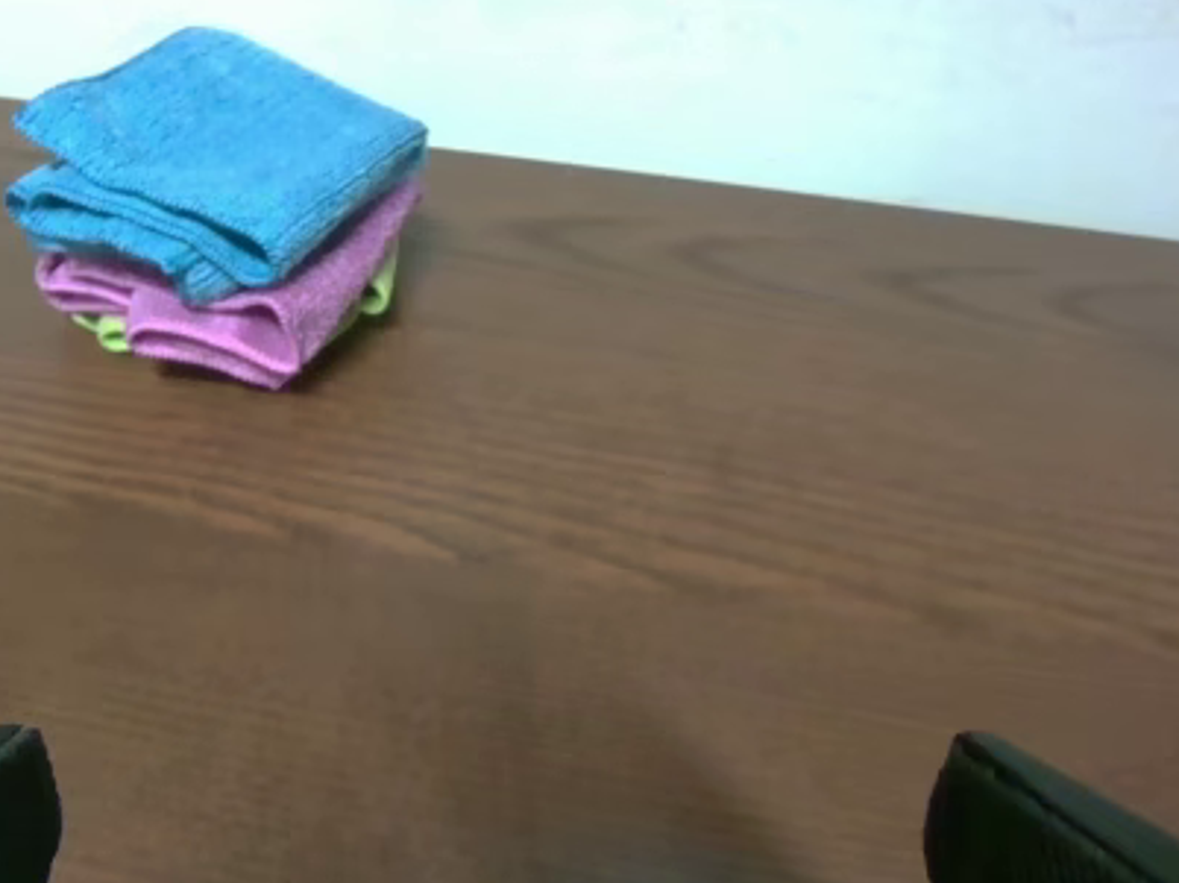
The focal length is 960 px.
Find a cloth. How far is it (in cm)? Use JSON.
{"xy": [221, 151], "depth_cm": 37.6}
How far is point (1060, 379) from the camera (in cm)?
44.8
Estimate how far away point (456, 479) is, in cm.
36.2
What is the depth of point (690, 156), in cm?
60.7
